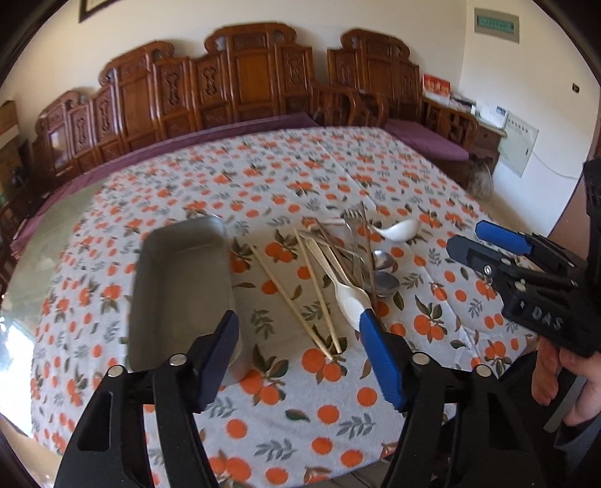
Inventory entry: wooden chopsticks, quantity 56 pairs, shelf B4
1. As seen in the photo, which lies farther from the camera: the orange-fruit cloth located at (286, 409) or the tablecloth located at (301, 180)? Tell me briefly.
It's the tablecloth.
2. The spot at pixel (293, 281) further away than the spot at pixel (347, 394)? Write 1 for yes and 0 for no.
1
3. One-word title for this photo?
Cutlery
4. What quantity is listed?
56 pairs
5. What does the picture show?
Black grippers reach over a table with a fruit-patterned cloth, where spoons, chopsticks and other utensils lie beside a grey tray.
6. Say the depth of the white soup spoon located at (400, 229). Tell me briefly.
11.9 in.
